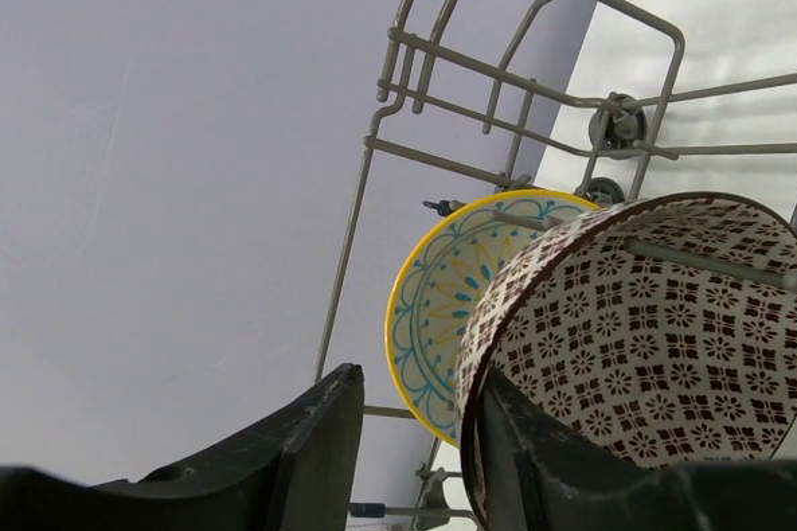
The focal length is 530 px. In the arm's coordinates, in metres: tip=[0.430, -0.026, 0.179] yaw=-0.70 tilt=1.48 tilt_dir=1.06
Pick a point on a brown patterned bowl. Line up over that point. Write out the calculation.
Brown patterned bowl: at (669, 363)
Where the gripper would land: (678, 416)
Gap right in the image: about 0.004 m
Gap up in the image: about 0.018 m
Image right, in the arm's axes = (cos(yaw), sin(yaw)) = (cos(-0.70), sin(-0.70)) = (0.765, -0.644)
Image up, in the arm's axes = (-sin(yaw), cos(yaw)) = (0.644, 0.765)
Move = gap right * image right + gap up * image up = 0.004 * (0.765, -0.644) + 0.018 * (0.644, 0.765) = (0.015, 0.011) m
Target = tip + move = (0.430, -0.026) + (0.015, 0.011) = (0.445, -0.015) m
Distance to move = sqrt(0.015^2 + 0.011^2) = 0.019 m
Lined up before moving (within 0.02 m)? 0.019 < 0.02, so yes
